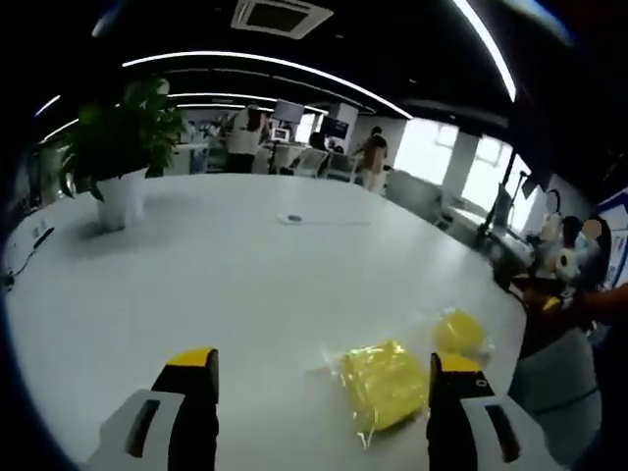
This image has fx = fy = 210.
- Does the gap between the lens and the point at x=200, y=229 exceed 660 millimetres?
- No
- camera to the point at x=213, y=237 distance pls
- 347 millimetres
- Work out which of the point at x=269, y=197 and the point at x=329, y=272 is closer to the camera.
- The point at x=329, y=272
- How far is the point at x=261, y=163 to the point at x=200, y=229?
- 2943 millimetres
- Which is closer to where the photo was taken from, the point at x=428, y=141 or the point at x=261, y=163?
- The point at x=261, y=163
